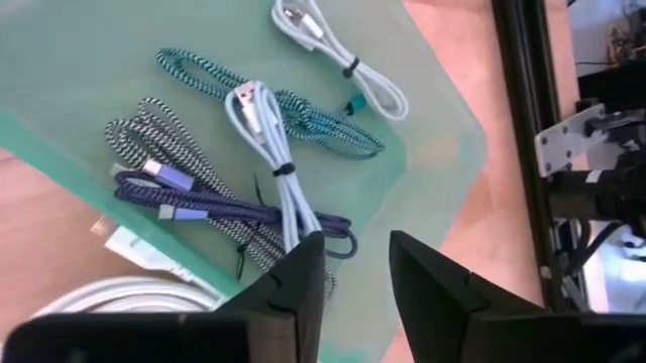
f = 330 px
The green tray @ column 102, row 61 — how much sideways and how much up or down to line up?
(1) right by 12 cm and up by 6 cm (2) right by 12 cm and down by 6 cm (3) left by 12 cm and up by 6 cm (4) left by 12 cm and down by 6 cm
3
How far should I advance the hand so its fingertips are level with the green tray @ column 102, row 61?
(1) 8 cm (2) 4 cm (3) 1 cm (4) 2 cm
1
